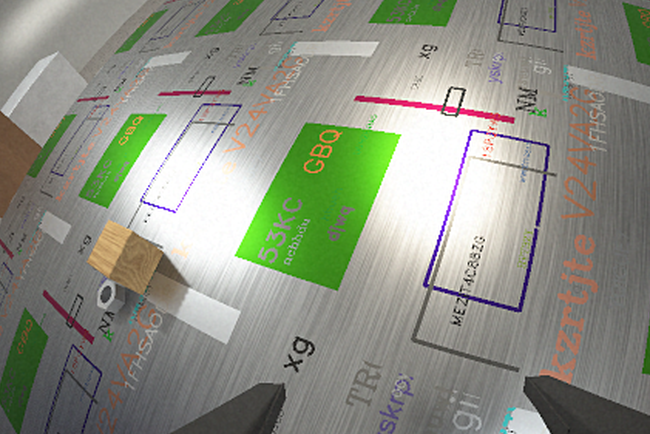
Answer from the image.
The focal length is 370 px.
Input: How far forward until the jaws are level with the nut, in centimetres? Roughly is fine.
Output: Still 17 cm.
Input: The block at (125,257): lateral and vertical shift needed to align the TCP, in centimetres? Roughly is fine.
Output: Just 21 cm left and 1 cm up.
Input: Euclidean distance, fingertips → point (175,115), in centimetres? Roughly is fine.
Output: 42 cm from the fingertips.
